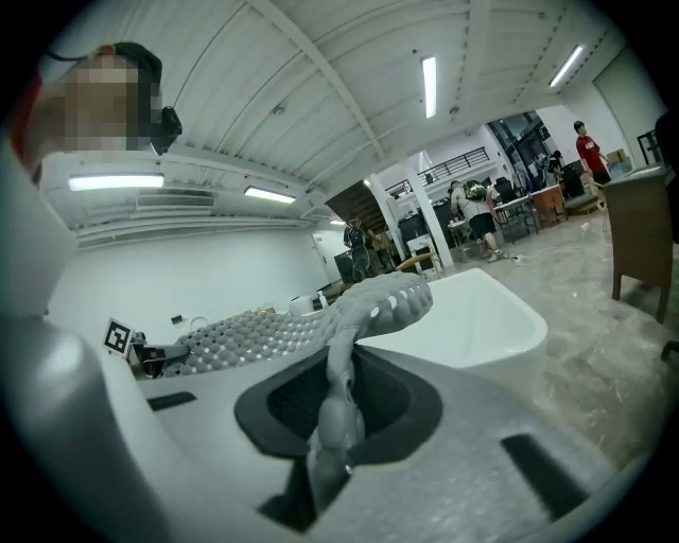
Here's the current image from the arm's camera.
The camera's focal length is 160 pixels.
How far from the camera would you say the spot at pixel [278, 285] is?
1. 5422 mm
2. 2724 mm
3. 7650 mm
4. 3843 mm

4. 3843 mm

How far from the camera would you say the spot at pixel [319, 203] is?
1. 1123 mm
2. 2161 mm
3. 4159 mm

3. 4159 mm

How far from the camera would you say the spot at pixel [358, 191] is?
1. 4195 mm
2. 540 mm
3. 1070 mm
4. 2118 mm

1. 4195 mm

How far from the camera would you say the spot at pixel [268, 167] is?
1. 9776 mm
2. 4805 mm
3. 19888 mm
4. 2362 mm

4. 2362 mm

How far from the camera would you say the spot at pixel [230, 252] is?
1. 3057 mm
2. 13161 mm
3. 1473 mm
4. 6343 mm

1. 3057 mm

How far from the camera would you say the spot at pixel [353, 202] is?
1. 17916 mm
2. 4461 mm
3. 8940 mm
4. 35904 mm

2. 4461 mm

